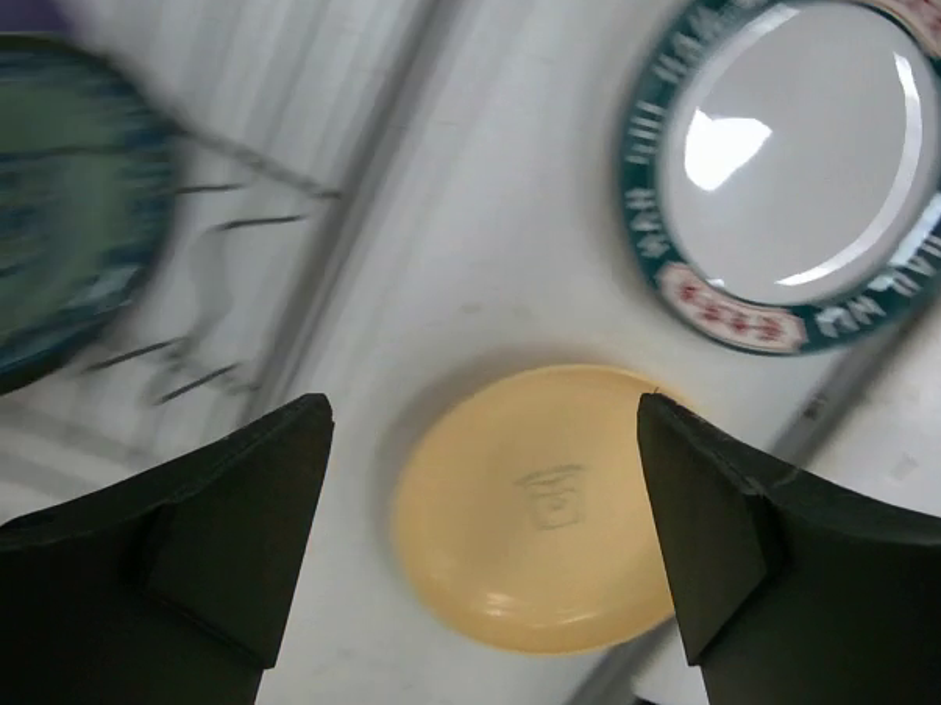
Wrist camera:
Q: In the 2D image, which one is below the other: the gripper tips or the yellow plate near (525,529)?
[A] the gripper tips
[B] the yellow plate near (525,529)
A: B
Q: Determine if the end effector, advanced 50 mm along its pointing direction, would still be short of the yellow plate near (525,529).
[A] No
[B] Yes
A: B
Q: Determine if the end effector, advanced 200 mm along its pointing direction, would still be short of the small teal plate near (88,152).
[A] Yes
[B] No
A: B
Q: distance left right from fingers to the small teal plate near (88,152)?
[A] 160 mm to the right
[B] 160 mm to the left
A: B
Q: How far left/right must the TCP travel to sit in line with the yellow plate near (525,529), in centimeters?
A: 1.9 cm to the right
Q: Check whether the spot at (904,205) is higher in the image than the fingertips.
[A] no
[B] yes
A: B
